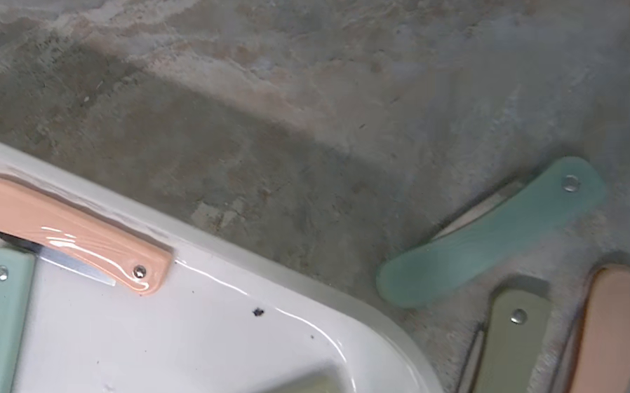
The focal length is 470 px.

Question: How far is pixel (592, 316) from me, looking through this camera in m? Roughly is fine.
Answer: 0.23 m

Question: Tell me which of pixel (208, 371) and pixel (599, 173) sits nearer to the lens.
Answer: pixel (208, 371)

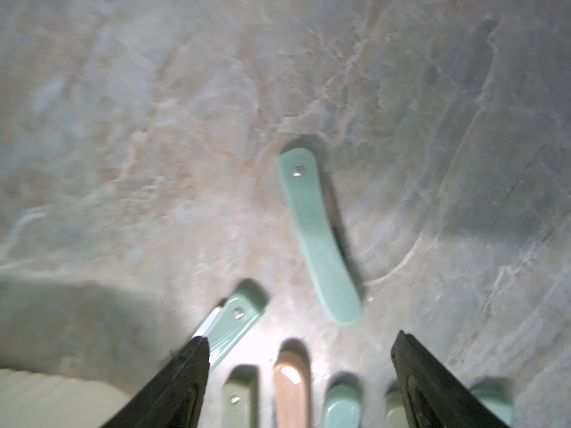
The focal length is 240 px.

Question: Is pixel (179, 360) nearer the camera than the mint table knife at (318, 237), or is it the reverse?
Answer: pixel (179, 360)

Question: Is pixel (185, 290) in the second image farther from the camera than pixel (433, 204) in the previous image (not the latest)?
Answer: nope

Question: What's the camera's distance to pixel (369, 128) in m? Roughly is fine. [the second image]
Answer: 0.13 m

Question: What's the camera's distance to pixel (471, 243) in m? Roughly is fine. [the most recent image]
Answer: 0.13 m

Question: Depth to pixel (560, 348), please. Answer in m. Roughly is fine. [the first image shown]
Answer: 0.24 m

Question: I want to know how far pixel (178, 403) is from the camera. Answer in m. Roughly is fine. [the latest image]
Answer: 0.08 m

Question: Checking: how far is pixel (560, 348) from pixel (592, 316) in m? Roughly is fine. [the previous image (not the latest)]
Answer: 0.02 m

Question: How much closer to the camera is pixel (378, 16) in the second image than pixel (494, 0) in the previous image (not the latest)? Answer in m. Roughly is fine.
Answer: 0.12 m

